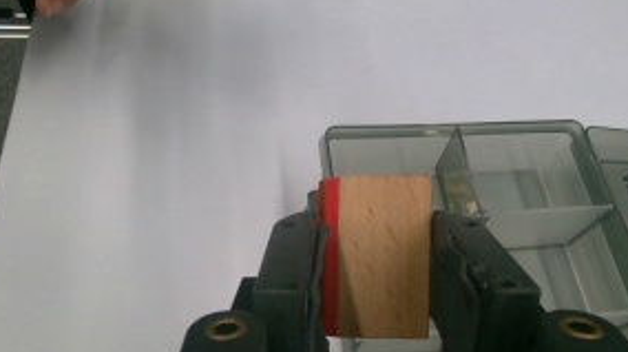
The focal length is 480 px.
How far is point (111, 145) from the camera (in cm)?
25.3
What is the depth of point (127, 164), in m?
0.249
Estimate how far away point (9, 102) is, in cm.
105.2
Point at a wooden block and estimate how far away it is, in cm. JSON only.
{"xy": [374, 206], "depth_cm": 8.7}
